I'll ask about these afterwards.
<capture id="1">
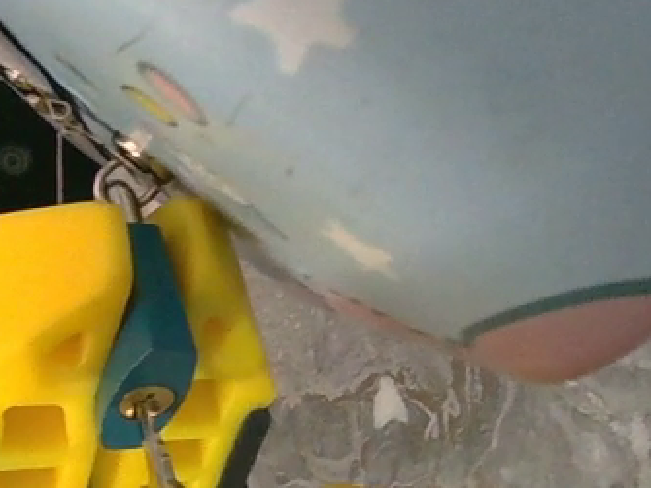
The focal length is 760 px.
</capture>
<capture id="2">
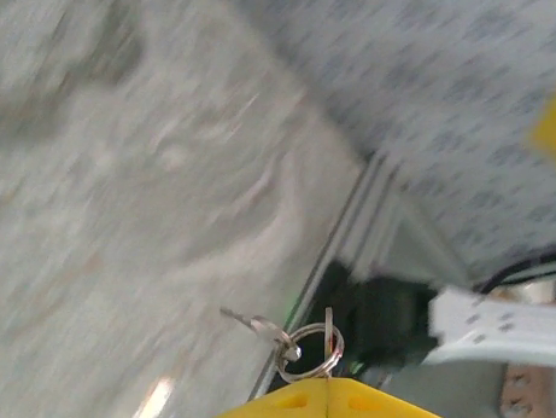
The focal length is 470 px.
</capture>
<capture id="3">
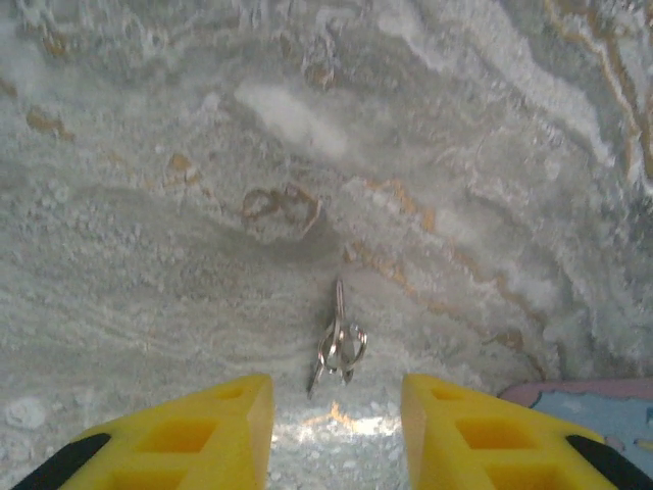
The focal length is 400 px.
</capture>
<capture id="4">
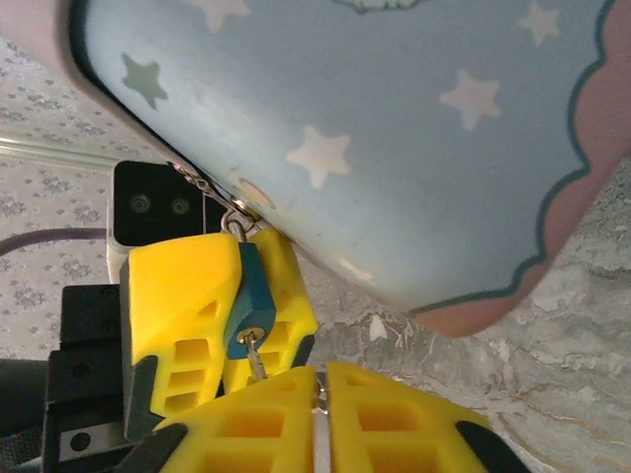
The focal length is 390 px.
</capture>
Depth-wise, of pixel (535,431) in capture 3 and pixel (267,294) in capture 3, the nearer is pixel (535,431) in capture 3.
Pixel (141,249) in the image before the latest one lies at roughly 11.4cm from the camera.
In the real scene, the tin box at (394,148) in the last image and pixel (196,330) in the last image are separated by 7.4cm, point to point.
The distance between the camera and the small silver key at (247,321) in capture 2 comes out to 47.0cm.
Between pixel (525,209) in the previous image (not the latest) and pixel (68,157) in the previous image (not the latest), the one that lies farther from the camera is pixel (525,209) in the previous image (not the latest).
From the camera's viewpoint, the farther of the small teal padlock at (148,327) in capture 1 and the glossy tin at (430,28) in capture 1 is the small teal padlock.
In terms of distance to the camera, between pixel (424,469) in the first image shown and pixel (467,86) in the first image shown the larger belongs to pixel (424,469) in the first image shown.
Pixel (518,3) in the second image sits 50.3cm from the camera.
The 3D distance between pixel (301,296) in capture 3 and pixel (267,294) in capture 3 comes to 1.0cm.
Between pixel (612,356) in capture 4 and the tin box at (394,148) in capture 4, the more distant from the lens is pixel (612,356) in capture 4.
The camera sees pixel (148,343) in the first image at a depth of 9.3cm.
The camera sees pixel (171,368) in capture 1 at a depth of 9.6cm.
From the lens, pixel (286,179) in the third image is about 11.6cm away.
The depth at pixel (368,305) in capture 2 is 41.7cm.
